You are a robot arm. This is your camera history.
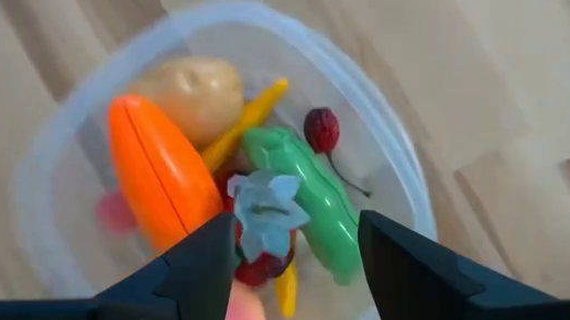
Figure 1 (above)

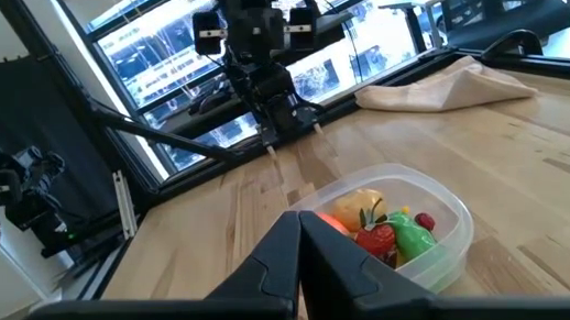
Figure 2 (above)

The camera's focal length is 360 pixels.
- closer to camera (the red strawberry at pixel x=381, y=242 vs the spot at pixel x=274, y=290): the spot at pixel x=274, y=290
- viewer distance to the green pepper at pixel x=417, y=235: 29.5 cm
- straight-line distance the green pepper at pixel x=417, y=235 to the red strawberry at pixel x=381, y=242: 3.0 cm
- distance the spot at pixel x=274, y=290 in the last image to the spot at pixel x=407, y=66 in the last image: 84.7 cm
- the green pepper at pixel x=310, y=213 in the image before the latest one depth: 16.7 cm
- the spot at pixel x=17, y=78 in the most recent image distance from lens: 245.6 cm
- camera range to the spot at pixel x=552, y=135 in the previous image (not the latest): 19.7 cm
